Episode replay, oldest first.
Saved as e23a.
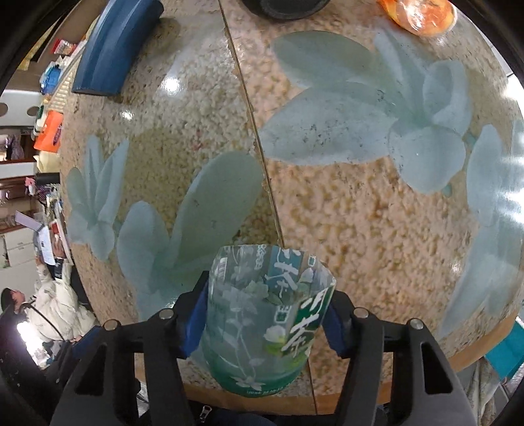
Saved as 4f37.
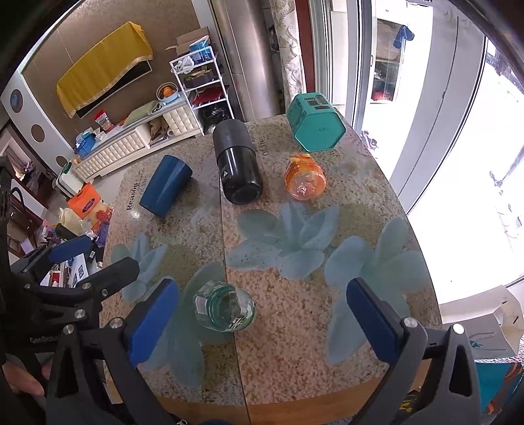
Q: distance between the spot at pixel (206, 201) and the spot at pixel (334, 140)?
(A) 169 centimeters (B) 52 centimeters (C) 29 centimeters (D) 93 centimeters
C
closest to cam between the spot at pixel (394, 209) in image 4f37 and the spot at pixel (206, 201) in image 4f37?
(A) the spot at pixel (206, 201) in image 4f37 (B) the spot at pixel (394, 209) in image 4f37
B
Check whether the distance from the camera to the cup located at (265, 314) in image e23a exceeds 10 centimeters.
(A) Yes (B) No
B
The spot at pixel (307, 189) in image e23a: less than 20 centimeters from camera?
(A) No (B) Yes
B
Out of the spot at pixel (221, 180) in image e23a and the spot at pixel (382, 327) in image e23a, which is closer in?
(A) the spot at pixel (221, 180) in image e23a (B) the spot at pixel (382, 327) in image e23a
B
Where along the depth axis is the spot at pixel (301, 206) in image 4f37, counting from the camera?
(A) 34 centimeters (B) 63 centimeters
A
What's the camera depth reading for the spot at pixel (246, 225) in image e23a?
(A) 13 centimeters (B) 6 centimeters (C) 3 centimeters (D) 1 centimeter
A
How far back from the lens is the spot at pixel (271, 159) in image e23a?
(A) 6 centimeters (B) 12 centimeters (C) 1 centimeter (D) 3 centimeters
B
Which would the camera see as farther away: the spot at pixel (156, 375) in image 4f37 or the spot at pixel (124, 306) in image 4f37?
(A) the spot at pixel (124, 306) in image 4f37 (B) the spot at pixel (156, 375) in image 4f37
A
